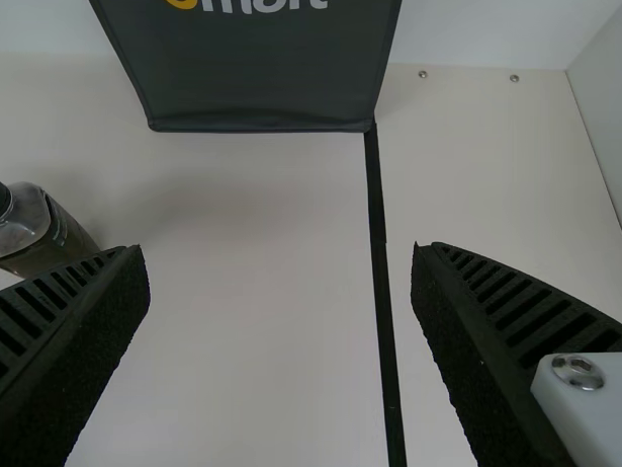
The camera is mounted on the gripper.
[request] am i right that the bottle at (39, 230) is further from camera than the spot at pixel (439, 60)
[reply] no
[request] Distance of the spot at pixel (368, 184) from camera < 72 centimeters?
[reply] yes
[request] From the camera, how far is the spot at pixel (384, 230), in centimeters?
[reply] 47.7
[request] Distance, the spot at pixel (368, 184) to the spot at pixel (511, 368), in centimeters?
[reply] 44.2
